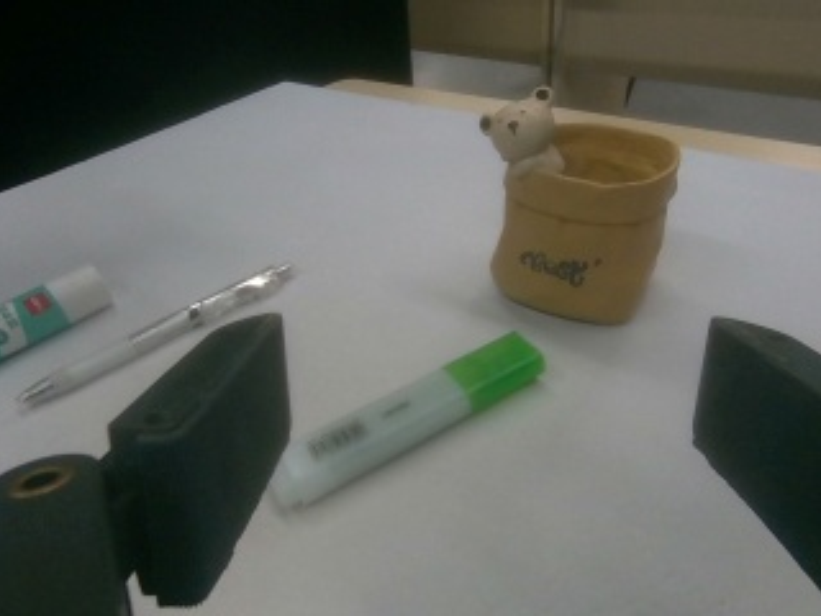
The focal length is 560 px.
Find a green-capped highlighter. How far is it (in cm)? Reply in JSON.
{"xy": [409, 417], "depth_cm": 21.8}
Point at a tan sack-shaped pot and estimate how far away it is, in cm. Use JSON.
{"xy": [588, 222], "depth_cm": 24.0}
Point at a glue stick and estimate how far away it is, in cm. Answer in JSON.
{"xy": [1, 329], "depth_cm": 28.3}
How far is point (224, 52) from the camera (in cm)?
109.2
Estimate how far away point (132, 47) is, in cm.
96.2
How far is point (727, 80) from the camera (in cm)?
148.5
